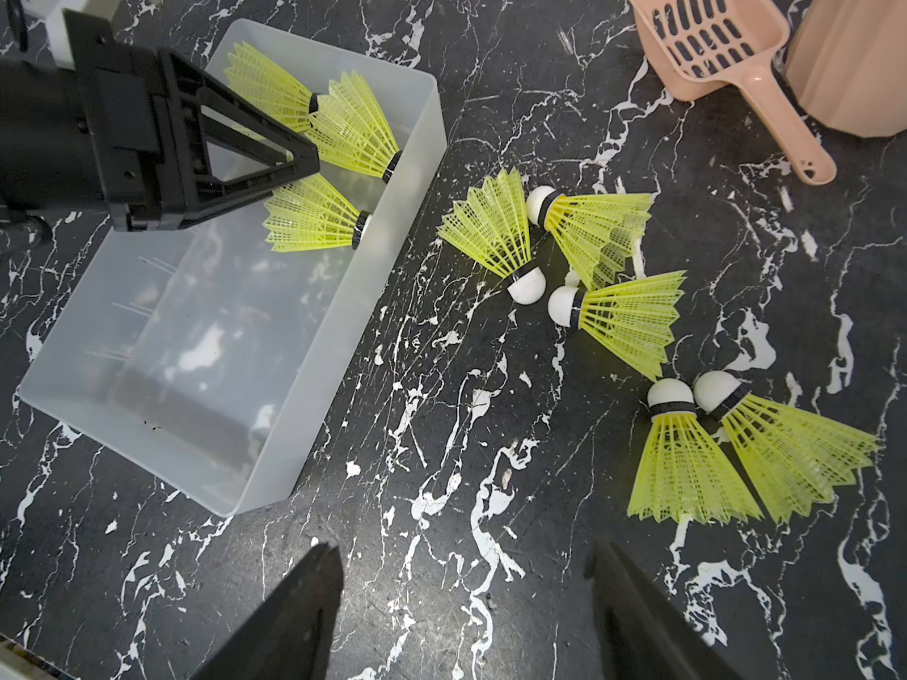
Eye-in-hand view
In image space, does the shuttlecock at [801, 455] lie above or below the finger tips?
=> above
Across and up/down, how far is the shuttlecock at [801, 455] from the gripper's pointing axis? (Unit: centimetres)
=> right: 17.7 cm, then down: 5.1 cm
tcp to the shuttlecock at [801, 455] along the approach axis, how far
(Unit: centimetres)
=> around 9.5 cm
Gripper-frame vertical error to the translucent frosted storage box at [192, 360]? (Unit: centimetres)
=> down: 5.4 cm
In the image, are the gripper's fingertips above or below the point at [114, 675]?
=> above
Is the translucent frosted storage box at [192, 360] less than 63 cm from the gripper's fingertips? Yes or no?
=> yes
